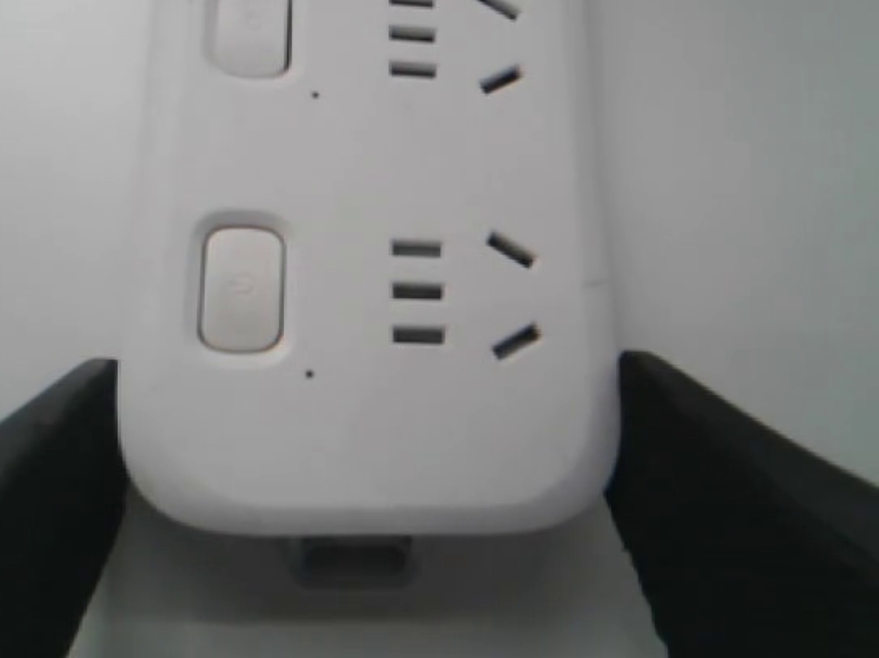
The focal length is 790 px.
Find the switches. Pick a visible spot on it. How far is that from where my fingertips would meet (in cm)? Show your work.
Where the fingertips would meet: pixel (370, 446), depth ≈ 12.0 cm
Switches: pixel (244, 287), depth ≈ 10.8 cm
Ahead = object depth − fingertip depth = 10.8 − 12.0 = -1.2 cm
Right of the fingertips ≈ -1.7 cm
Down from the fingertips ≈ -2.5 cm
Straight-line distance = √(ahead² + right² + down²) = √((-1.2)² + (-1.7)² + (-2.5)²) = 3.3 cm
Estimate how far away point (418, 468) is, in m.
0.10
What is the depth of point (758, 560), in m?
0.08
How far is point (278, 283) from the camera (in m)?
0.11
